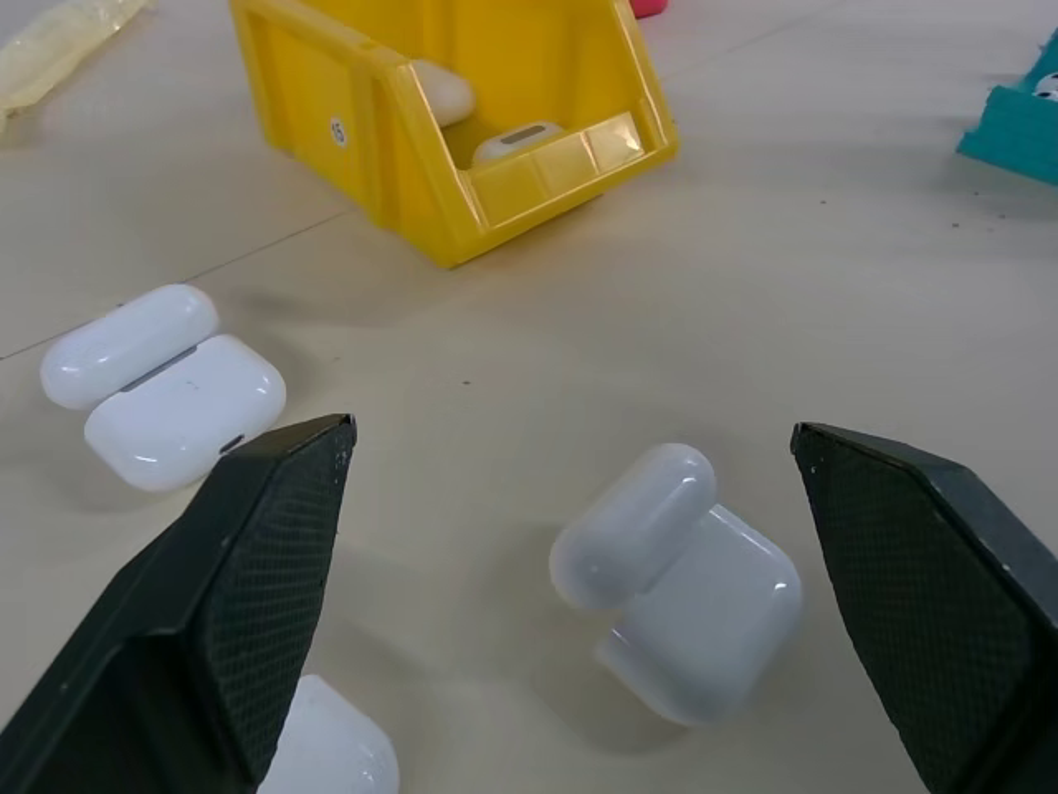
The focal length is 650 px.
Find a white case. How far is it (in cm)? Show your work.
Location: (162, 430)
Edge pixels: (111, 466), (267, 362)
Size in pixels = √((267 − 111)² + (466 − 362)²) = 187 px
True size ≈ 5.0 cm
Depth = focal length × true size ÷ size in pixels = 650 × 5.0 ÷ 187 = 17.4 cm
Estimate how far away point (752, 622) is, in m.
0.13
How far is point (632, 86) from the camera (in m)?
0.26
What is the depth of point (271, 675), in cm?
6.9
